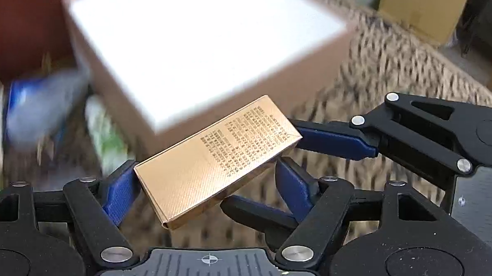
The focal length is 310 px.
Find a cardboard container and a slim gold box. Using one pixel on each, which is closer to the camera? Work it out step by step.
Cardboard container: at (203, 42), depth ≈ 30.7 cm
Slim gold box: at (215, 162), depth ≈ 12.6 cm
Depths: 12.6 < 30.7
Closer: slim gold box
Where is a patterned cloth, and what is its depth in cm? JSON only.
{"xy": [392, 59], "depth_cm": 51.3}
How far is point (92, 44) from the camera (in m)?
0.298
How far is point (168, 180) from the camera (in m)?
0.122
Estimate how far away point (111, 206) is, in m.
0.098
